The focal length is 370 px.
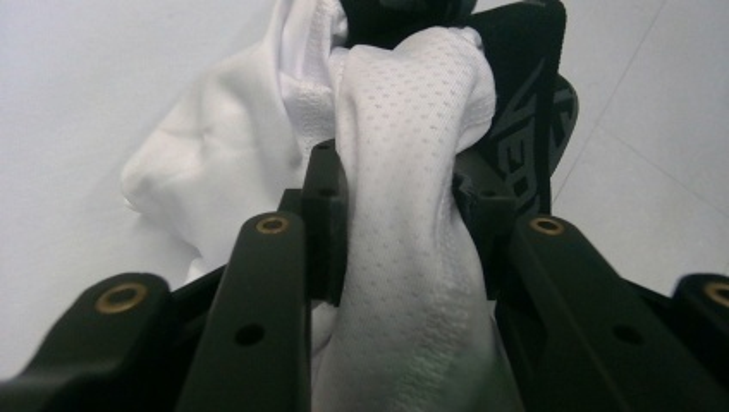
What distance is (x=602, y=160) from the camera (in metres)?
0.20

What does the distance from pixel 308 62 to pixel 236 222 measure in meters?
0.06

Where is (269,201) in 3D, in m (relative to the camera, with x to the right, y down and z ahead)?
(-0.030, -0.001, 0.118)

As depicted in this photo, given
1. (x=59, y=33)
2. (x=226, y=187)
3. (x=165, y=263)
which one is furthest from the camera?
(x=59, y=33)

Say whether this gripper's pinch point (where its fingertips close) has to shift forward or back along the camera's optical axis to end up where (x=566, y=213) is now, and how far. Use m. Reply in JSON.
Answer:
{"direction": "forward", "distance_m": 0.076}

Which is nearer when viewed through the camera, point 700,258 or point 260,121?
point 260,121

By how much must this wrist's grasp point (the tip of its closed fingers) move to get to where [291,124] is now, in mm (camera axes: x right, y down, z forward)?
(-27, -21, 9)

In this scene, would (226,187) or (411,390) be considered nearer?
(411,390)

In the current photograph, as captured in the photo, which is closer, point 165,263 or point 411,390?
point 411,390

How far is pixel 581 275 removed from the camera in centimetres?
6.5

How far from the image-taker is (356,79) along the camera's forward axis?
0.09 m

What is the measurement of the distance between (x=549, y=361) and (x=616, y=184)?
0.563 ft

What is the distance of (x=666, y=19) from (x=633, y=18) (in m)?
0.02

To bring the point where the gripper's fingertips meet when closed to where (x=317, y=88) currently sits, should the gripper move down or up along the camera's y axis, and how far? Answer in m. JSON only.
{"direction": "up", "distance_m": 0.032}

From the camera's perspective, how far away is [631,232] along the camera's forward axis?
18.7 centimetres

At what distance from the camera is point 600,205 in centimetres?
18.9

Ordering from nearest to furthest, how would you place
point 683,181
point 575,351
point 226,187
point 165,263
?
point 575,351, point 226,187, point 165,263, point 683,181

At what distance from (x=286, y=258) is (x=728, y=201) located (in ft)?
0.82

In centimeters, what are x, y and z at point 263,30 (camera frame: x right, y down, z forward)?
(-5.1, -9.0, 18.9)

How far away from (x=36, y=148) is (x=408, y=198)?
0.548ft

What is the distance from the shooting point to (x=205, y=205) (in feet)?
0.38

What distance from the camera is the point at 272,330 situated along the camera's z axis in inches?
2.11

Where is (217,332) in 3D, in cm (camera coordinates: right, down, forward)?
(-2.1, 1.8, 5.4)

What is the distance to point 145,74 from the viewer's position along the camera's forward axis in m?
0.17

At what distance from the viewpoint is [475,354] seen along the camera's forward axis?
78mm

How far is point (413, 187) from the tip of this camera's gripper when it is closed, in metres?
0.03

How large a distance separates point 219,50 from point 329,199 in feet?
0.47
